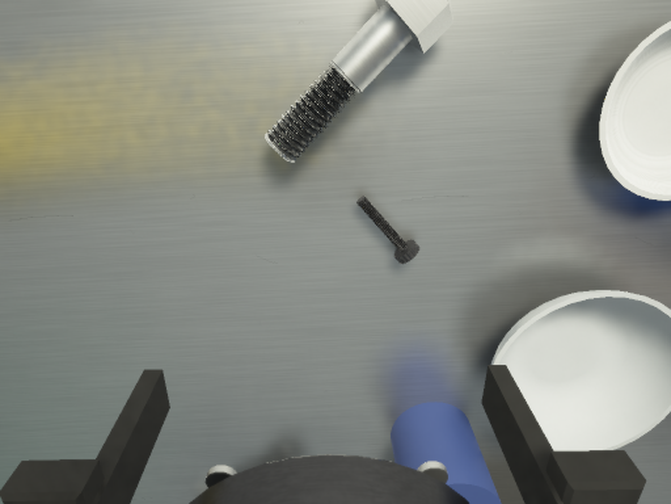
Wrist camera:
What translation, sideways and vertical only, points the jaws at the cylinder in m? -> 0.070 meters right / 0.131 meters down.
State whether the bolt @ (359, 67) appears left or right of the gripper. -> Right.
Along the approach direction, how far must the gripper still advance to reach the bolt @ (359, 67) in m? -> ~0.117 meters.
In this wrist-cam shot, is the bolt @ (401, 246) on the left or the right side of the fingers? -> Right.
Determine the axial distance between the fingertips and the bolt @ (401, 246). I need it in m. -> ~0.129 meters.
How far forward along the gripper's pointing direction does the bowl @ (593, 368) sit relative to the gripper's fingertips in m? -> ~0.130 meters.
